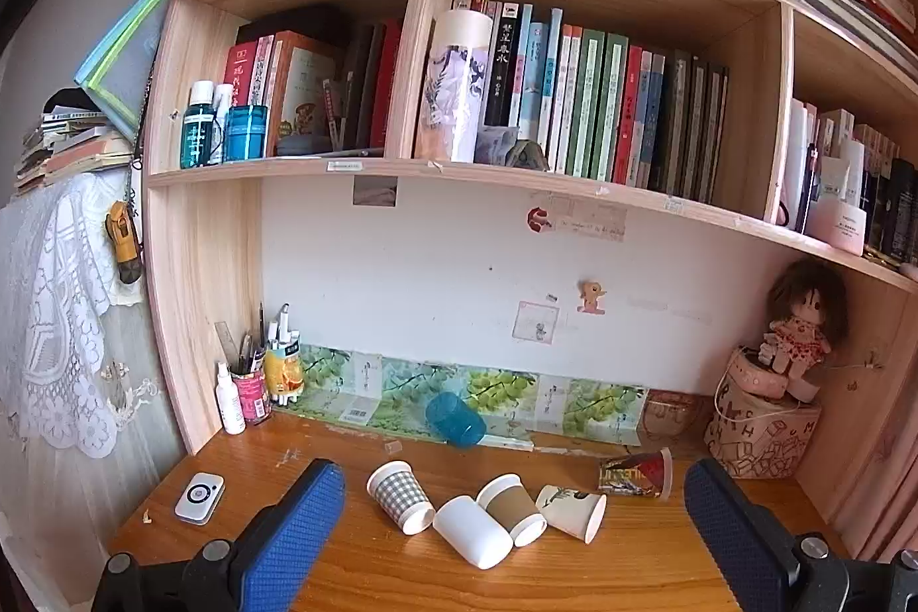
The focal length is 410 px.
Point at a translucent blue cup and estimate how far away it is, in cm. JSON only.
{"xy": [448, 414], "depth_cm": 68.9}
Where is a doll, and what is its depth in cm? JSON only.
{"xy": [805, 301], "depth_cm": 59.0}
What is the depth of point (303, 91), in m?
0.485
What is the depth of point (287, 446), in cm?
60.3
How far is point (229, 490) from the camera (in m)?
0.479
